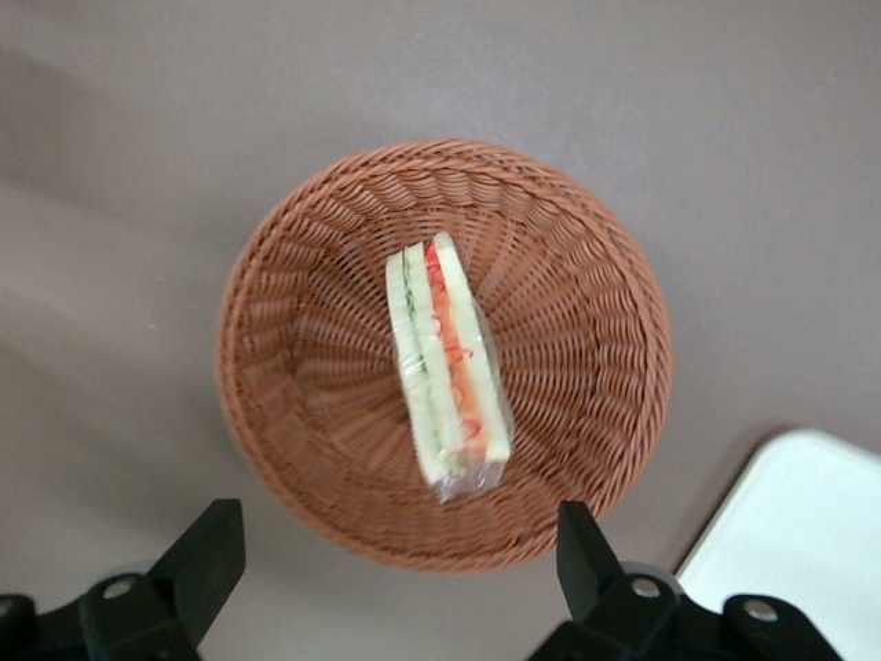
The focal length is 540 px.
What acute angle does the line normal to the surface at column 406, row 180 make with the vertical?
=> 64 degrees
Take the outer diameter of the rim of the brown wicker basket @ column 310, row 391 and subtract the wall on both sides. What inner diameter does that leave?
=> 10.8 inches
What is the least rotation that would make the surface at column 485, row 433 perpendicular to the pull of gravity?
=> 35 degrees
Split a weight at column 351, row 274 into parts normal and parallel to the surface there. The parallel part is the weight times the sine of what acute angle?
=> 5 degrees
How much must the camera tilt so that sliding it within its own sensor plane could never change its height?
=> 14 degrees
